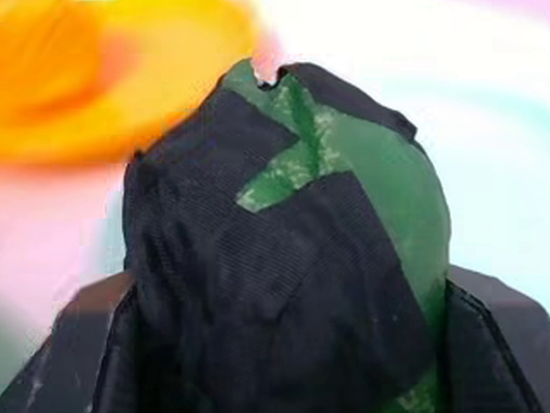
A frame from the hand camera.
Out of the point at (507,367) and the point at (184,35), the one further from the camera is the point at (184,35).
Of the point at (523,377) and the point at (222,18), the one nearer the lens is the point at (523,377).
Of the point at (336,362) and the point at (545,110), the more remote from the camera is the point at (545,110).
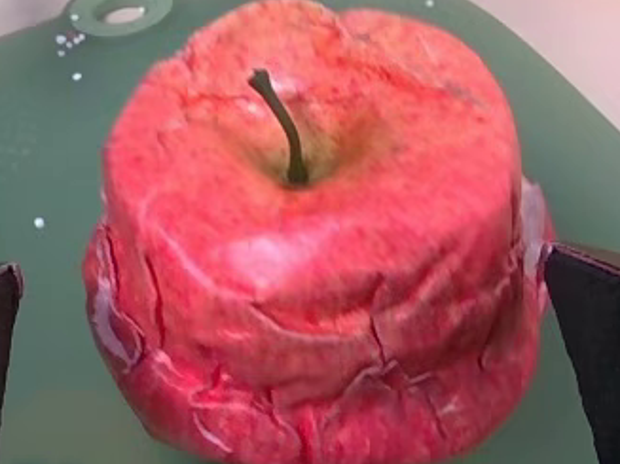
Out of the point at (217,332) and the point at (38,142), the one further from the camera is the point at (38,142).
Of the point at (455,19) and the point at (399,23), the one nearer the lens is the point at (399,23).
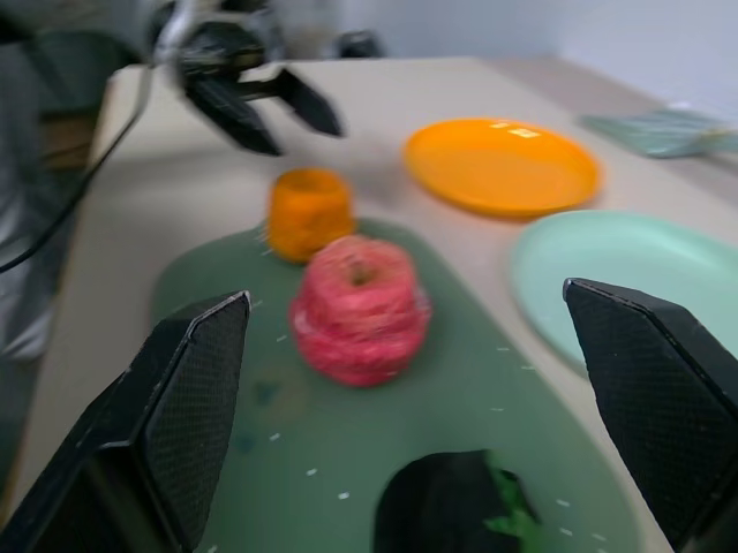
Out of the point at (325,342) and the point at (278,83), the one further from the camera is the point at (278,83).
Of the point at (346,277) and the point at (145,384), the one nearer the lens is the point at (145,384).
